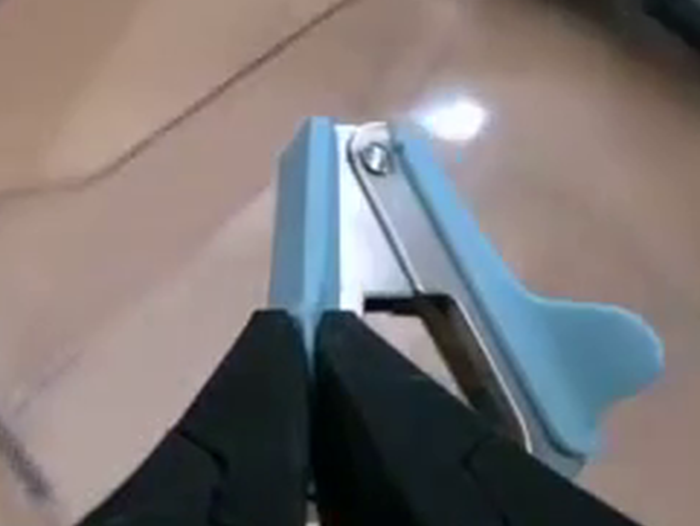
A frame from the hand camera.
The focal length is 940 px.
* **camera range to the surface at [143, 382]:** 279mm
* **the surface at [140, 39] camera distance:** 336mm
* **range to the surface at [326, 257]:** 125mm
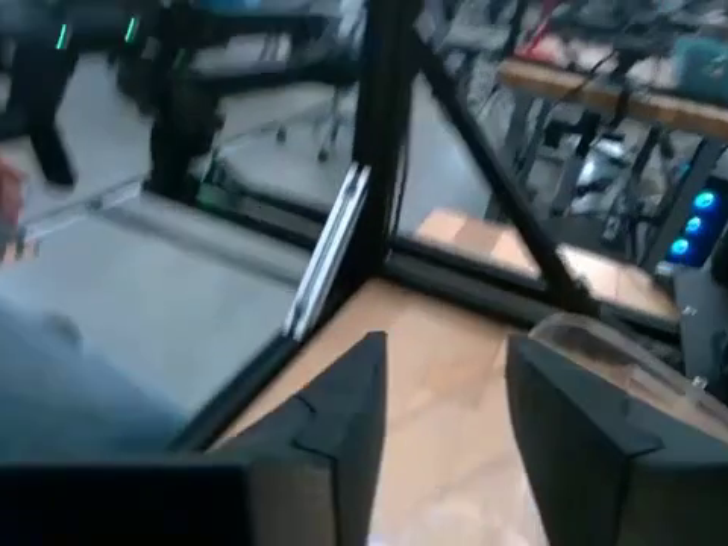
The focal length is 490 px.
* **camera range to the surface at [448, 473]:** 314mm
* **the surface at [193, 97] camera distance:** 507mm
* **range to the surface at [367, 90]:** 393mm
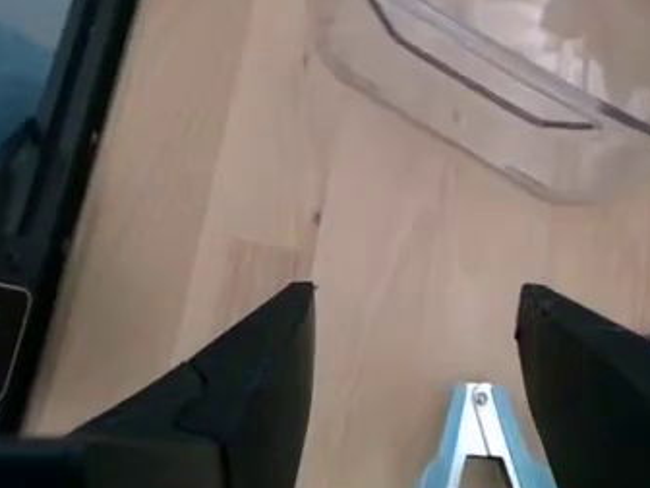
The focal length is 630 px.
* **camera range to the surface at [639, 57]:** 269mm
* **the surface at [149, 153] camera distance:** 266mm
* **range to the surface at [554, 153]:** 263mm
